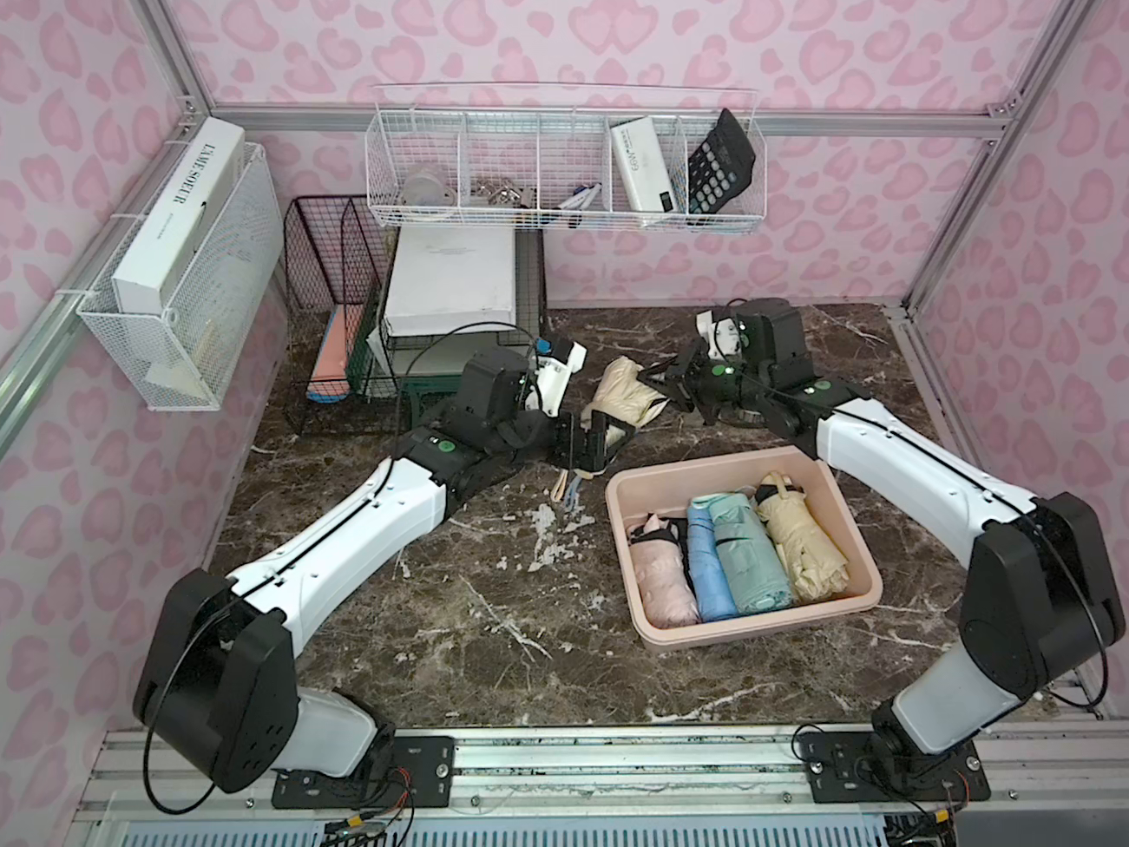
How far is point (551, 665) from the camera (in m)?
0.829
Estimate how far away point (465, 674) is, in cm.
82.2
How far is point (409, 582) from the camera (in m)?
0.899
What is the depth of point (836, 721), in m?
0.791
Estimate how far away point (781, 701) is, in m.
0.799
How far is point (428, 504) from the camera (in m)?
0.554
